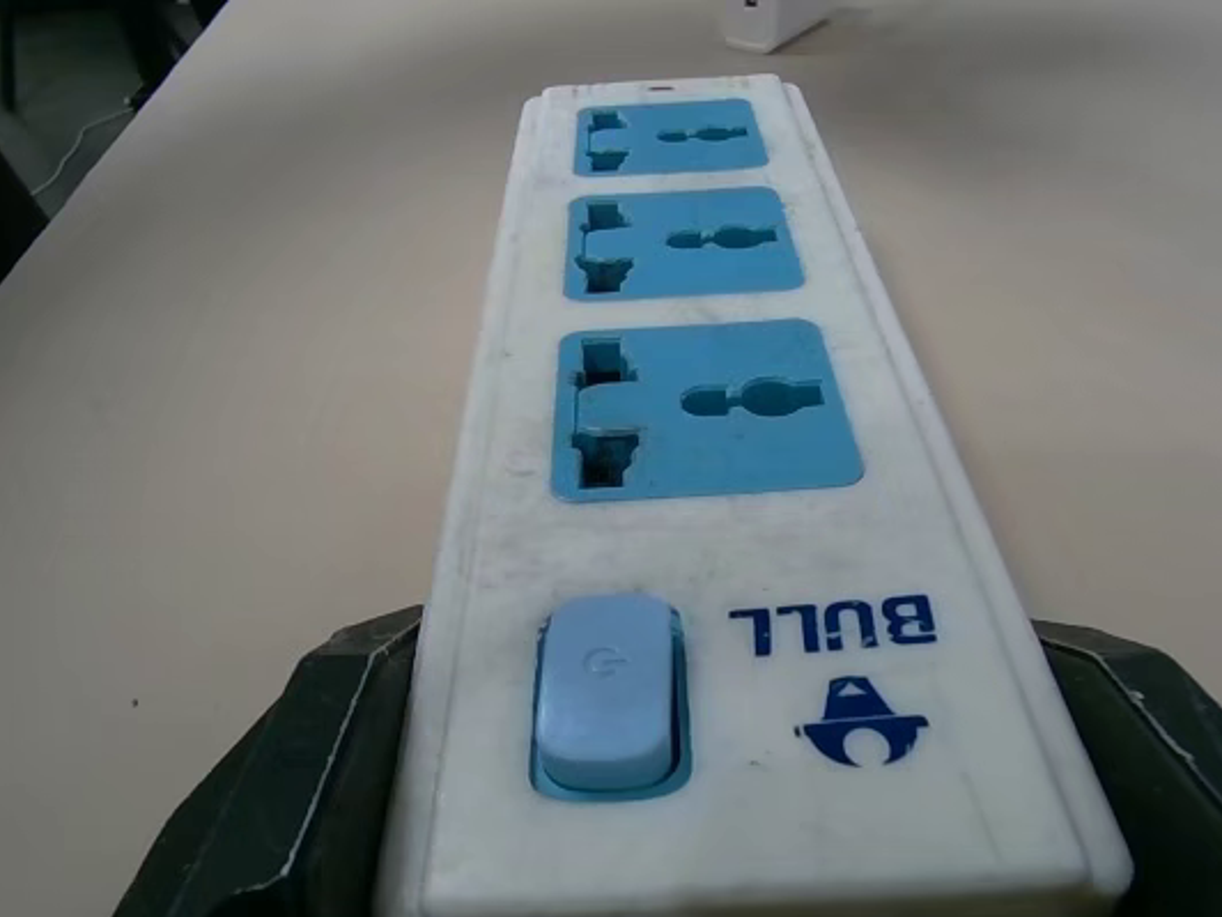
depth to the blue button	6.8 centimetres
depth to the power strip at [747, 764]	6.7 centimetres
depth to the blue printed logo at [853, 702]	6.9 centimetres
